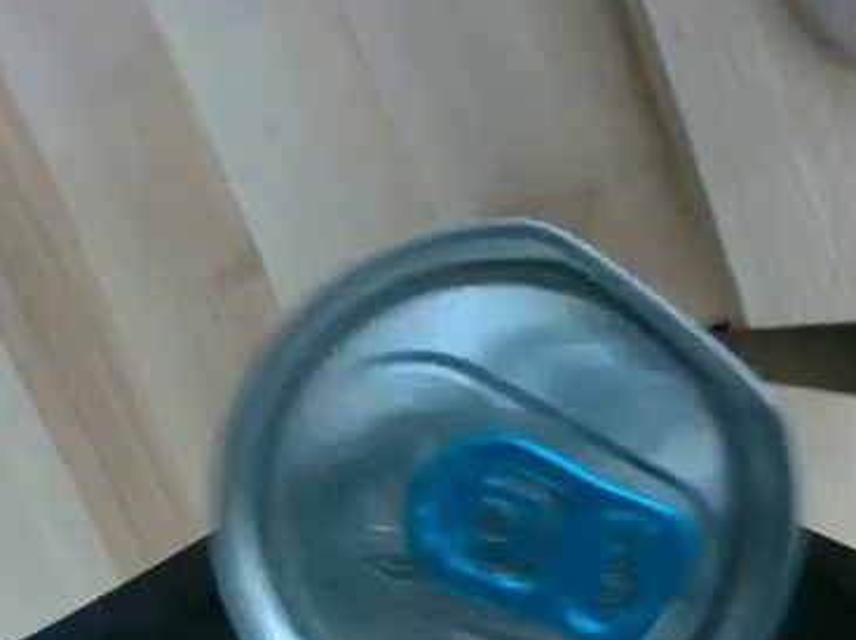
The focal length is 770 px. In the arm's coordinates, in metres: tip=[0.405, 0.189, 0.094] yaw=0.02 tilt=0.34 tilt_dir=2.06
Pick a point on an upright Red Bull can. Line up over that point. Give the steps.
Upright Red Bull can: pixel (503, 498)
Spot straight below the gripper: (520, 548)
Offset right in the image ≈ 0.001 m
Offset up in the image ≈ 0.013 m
Image right, in the arm's axes = (cos(yaw), sin(yaw)) = (cos(0.02), sin(0.02)) = (1.000, 0.020)
Image up, in the arm's axes = (-sin(yaw), cos(yaw)) = (-0.020, 1.000)
Move = offset right * image right + offset up * image up = 0.001 * (1.000, 0.020) + 0.013 * (-0.020, 1.000) = (0.001, 0.013) m
Goal = tip + move = (0.405, 0.189) + (0.001, 0.013) = (0.406, 0.202) m
Distance to move = sqrt(0.001^2 + 0.013^2) = 0.013 m
Lined up to begin with (within 0.02 m)? 0.013 < 0.02, so yes
